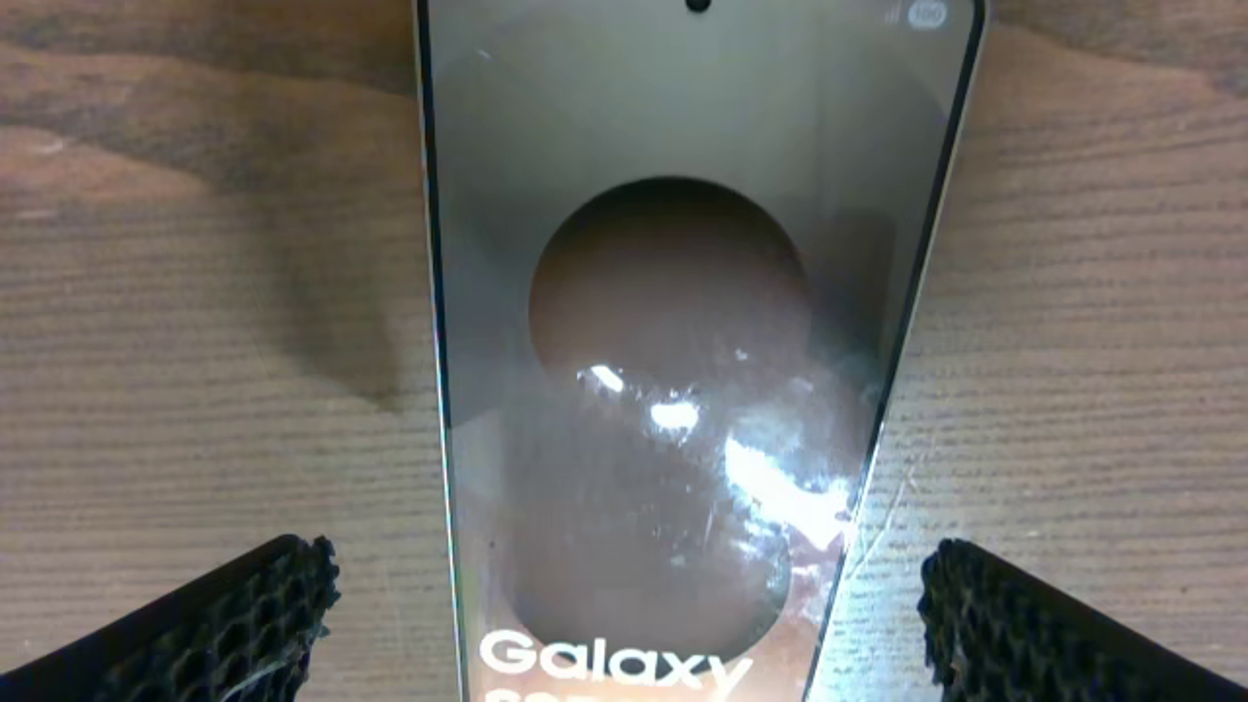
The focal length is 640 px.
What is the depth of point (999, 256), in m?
0.107
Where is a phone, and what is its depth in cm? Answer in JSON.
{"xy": [691, 147], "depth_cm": 9.1}
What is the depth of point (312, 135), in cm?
10.1
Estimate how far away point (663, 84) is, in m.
0.088
